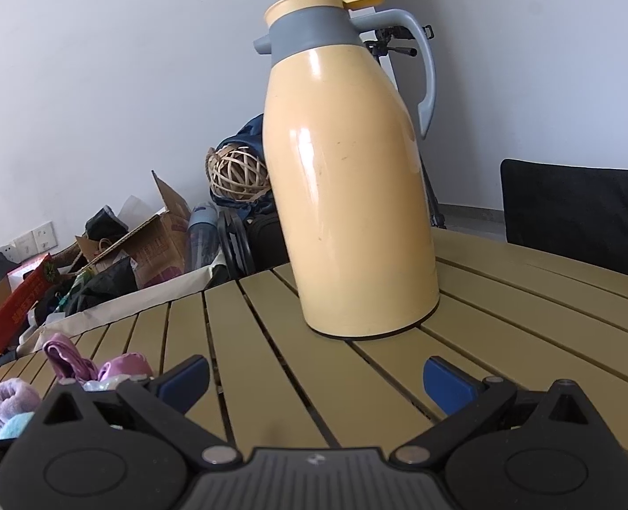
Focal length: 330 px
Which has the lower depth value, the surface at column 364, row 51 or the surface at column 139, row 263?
the surface at column 364, row 51
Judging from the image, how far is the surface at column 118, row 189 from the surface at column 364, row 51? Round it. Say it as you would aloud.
thirty-seven inches
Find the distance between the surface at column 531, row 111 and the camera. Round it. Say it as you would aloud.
sixty-one inches
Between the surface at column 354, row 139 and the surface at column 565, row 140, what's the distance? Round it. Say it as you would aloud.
seventy-seven inches
